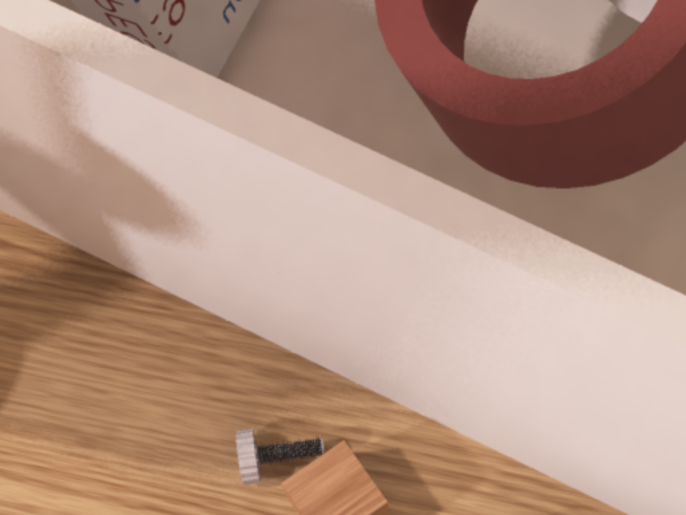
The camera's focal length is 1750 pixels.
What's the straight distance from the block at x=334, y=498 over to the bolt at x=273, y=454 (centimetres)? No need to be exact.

3

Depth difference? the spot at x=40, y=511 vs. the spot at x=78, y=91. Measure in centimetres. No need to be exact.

17

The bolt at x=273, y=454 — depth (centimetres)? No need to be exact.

61

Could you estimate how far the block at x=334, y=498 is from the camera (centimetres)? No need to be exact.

59

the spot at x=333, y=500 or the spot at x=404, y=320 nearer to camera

spot at x=404, y=320

